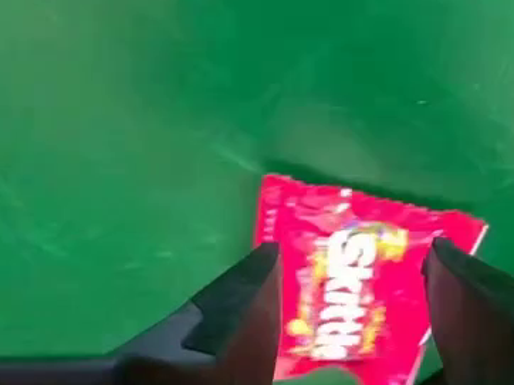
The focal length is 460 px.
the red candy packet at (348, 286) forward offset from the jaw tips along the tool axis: 0.02 m
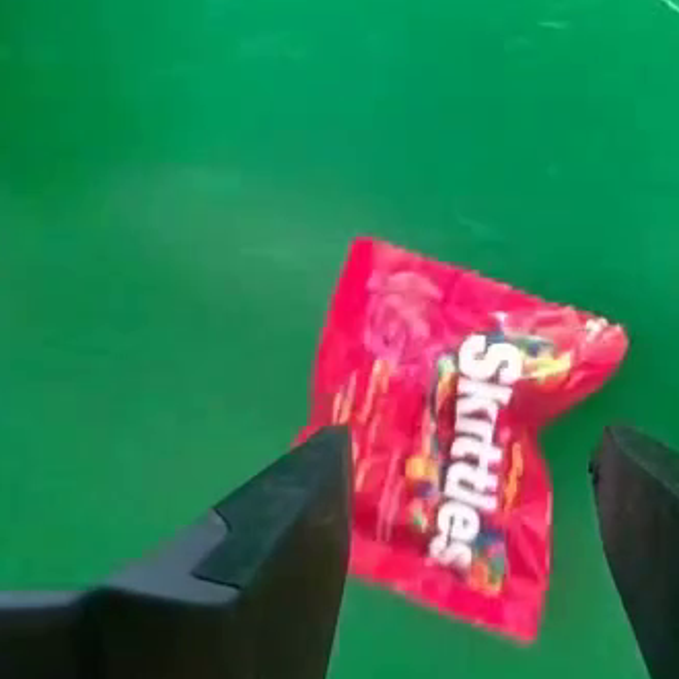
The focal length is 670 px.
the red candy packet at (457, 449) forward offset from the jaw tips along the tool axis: 0.04 m
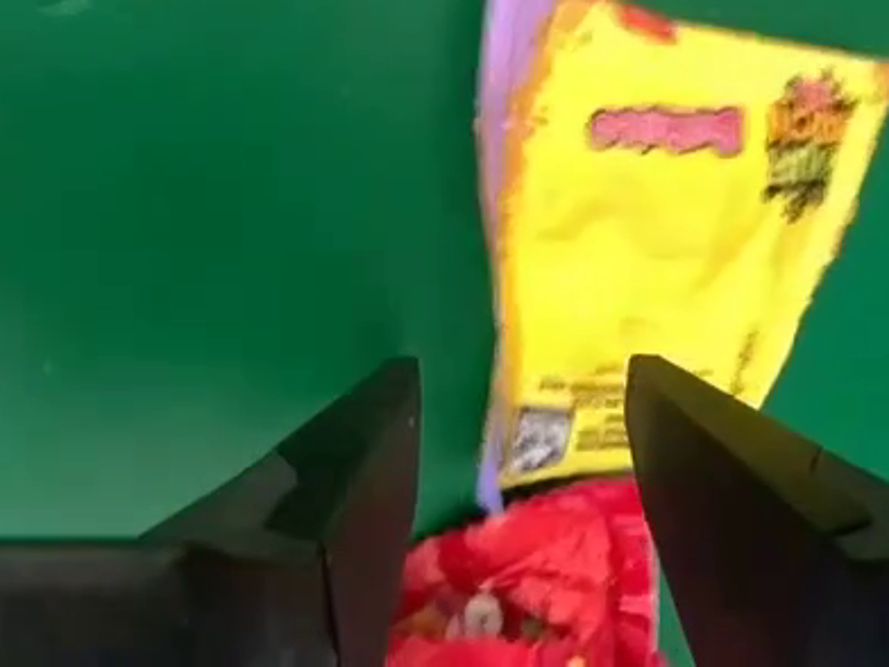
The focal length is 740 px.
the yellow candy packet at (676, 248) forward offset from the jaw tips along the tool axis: 0.01 m
